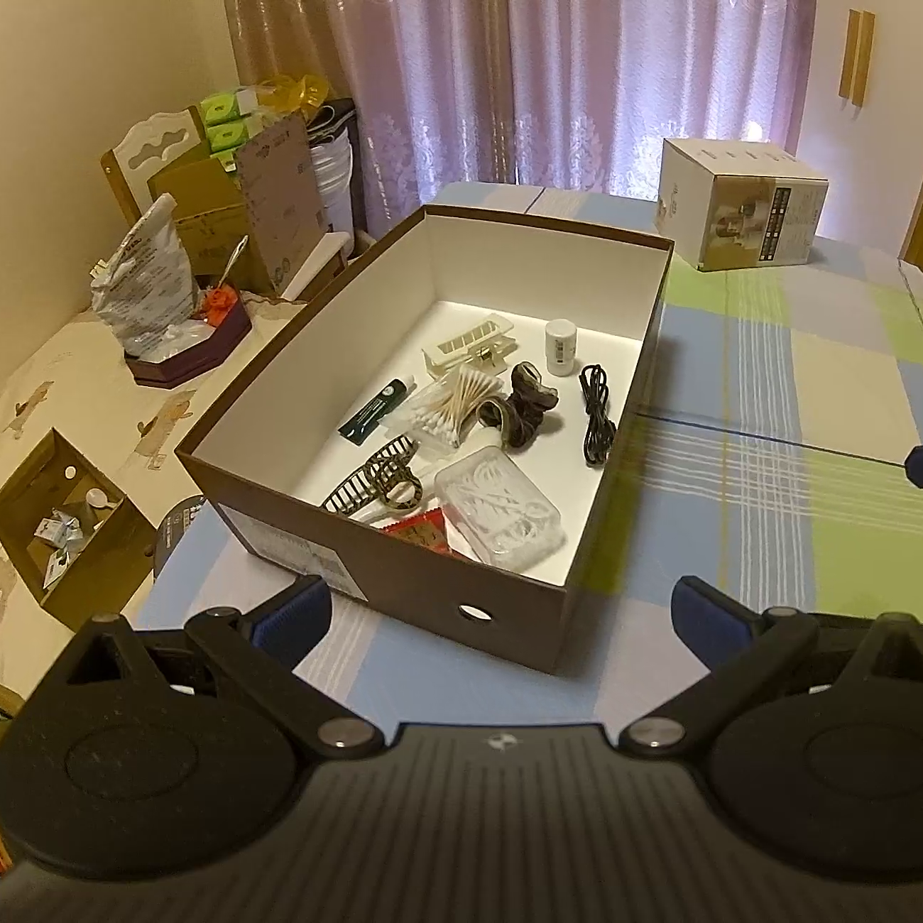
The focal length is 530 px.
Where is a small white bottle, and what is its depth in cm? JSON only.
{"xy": [561, 334], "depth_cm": 44.5}
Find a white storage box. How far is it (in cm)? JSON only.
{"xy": [734, 203], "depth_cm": 52.2}
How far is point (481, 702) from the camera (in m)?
0.29
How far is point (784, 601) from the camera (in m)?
0.33
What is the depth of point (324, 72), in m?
1.28
